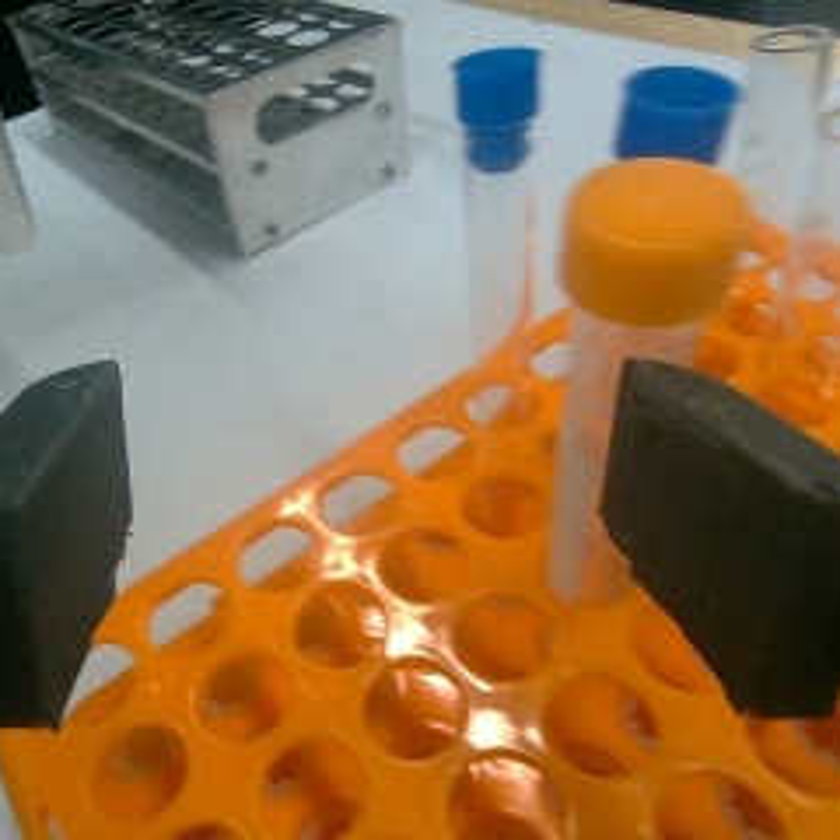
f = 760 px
1. What width must the gripper clear to close on the blue cap near x=498, y=85 in inches? Return JSON.
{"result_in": 0.6}
2. Need to know how long the blue cap near x=498, y=85 is before moving on. Answer in inches. Return JSON.
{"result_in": 0.8}
3. If I'm looking through this camera, how far away is the orange-capped tube near x=656, y=211 in inches? Return JSON.
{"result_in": 3.4}
